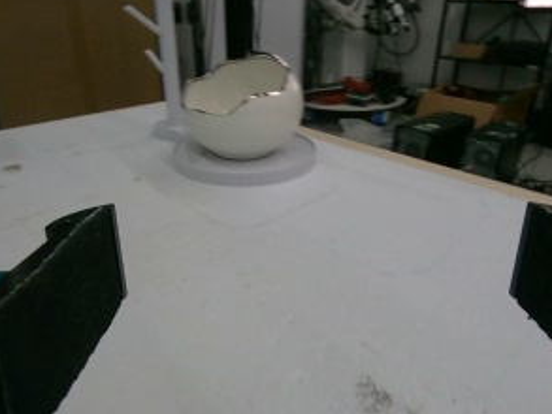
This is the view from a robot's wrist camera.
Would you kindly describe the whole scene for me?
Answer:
Two dark gripper fingers reach in from either side over a worn white tabletop. Towards the back of the table are a rounded white vessel and a pale stand with pegs. Behind the table is a cluttered room with shelving, a cardboard box and some equipment.
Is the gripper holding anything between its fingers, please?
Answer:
No, it's empty.
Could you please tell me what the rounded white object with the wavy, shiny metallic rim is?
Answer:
A white bowl or vase
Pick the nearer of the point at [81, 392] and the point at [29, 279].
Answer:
That would be the point at [29, 279].
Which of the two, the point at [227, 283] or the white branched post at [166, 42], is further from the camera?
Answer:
The more distant is the white branched post at [166, 42].
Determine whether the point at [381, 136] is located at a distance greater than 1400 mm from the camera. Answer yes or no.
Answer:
Yes
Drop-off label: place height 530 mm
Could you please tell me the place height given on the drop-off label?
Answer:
530 mm
